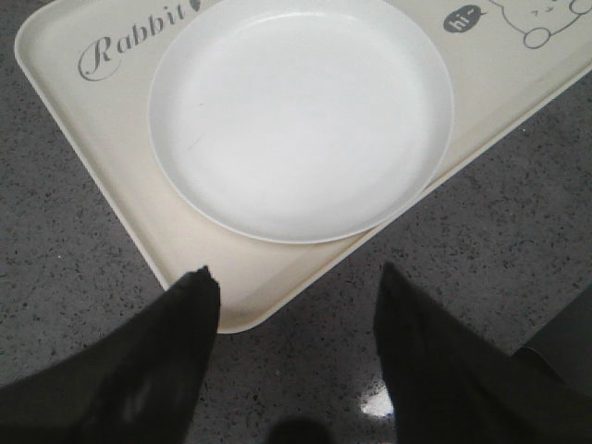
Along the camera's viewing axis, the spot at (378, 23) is 307 millimeters out.
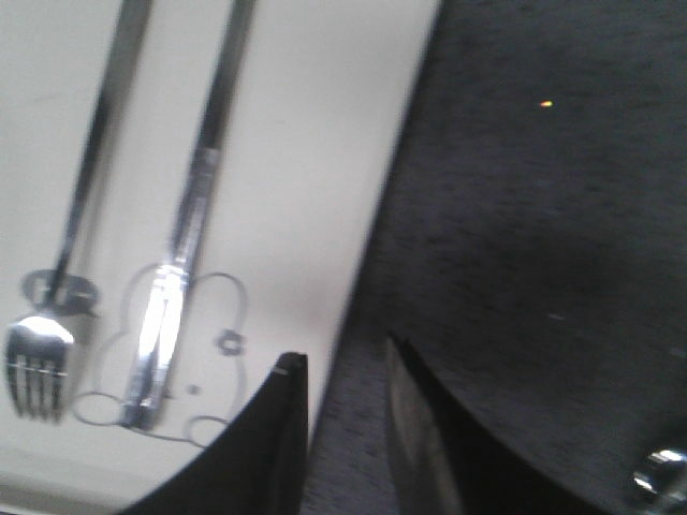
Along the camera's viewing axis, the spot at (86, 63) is 206 millimeters out.
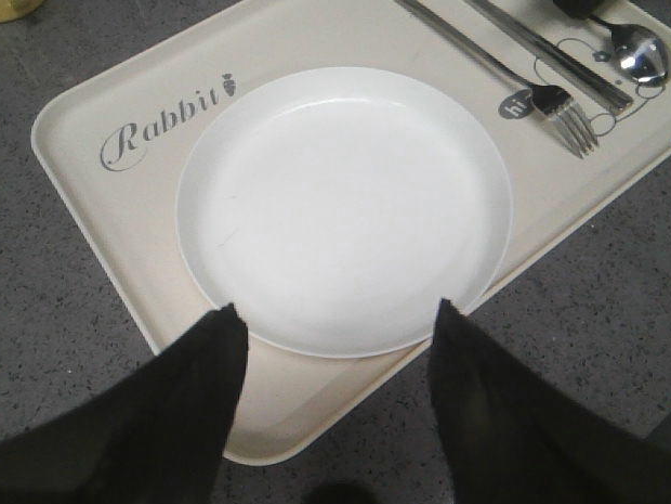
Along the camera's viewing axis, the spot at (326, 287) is 286 millimeters out.
